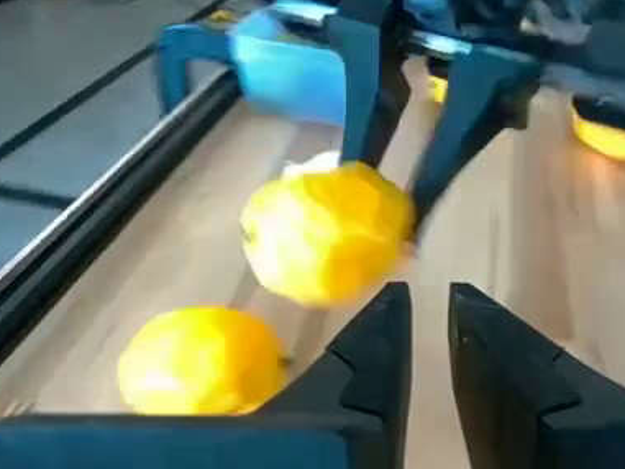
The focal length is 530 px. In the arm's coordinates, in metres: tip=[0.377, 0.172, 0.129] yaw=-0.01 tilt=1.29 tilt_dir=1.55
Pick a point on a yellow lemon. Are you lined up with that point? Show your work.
Yellow lemon: at (202, 359)
Spot straight below the gripper: below the image
Error right in the image ≈ -0.079 m
Error up in the image ≈ 0.057 m
Image right, in the arm's axes = (cos(yaw), sin(yaw)) = (cos(-0.01), sin(-0.01)) = (1.000, -0.010)
Image up, in the arm's axes = (-sin(yaw), cos(yaw)) = (0.010, 1.000)
Move = error right * image right + error up * image up = -0.079 * (1.000, -0.010) + 0.057 * (0.010, 1.000) = (-0.078, 0.058) m
Target = tip + move = (0.377, 0.172) + (-0.078, 0.058) = (0.299, 0.230) m
Distance to move = sqrt((-0.078)^2 + 0.058^2) = 0.097 m
Lined up (within 0.02 m)? 0.097 >= 0.02, so no
